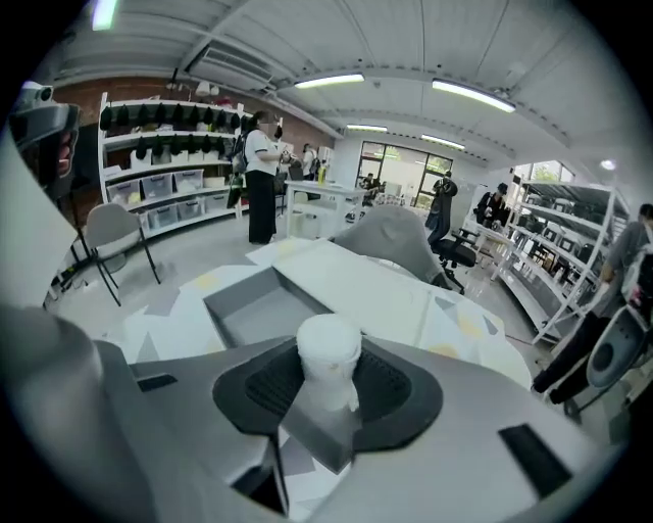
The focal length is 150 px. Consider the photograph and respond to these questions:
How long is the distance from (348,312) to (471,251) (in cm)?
201.9

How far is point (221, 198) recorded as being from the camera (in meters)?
2.266

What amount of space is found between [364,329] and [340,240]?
21.53 inches

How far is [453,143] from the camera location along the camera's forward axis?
2811mm

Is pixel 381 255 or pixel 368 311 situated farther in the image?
pixel 381 255

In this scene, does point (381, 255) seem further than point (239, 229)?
No

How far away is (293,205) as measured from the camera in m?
1.408

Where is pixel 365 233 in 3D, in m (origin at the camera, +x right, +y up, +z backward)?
(0.182, 0.134, -0.741)

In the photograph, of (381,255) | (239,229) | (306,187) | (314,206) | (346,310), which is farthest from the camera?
(239,229)

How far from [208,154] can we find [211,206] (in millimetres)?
843

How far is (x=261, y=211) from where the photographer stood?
1704mm

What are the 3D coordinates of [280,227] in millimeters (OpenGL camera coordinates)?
(-833, 571, -2539)

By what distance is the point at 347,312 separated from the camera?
0.184 m

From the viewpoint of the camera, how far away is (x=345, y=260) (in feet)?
0.927

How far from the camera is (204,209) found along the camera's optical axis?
6.619 feet

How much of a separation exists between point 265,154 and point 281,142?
217.6cm

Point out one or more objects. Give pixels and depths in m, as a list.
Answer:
- box (256, 312): 0.241 m

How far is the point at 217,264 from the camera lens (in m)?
1.465
